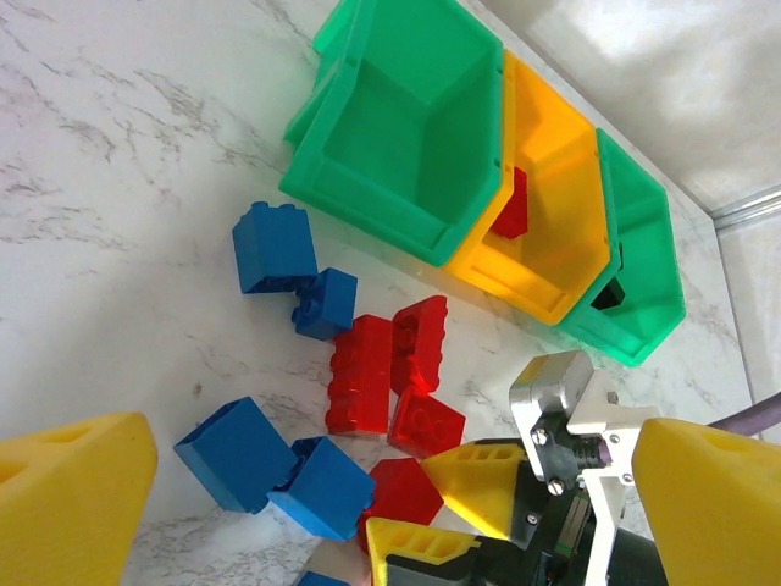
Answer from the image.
Are your fingers closer to the green bin near (394, 137) or the orange-yellow bin near (510, 275)? Format: JSON
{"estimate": "orange-yellow bin"}
In gripper-forward terms, how far away is the blue brick near (234, 452) from the tips (centimeters)? Format: JSON
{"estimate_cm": 7.4}
Along the gripper's own up/down axis, how far is the blue brick near (234, 452) from the gripper's pointing line (centimeters)? Format: JSON Use signs: + is down.
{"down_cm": 8.8}
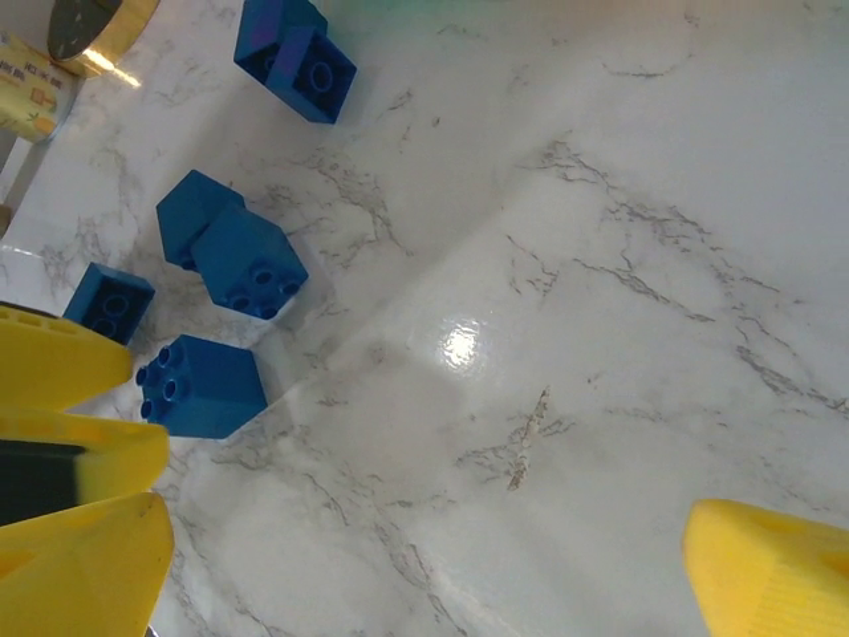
In gripper-forward terms, how far away is the blue brick near (110, 299) from the tips (centimeters)? Format: JSON
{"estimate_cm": 20.0}
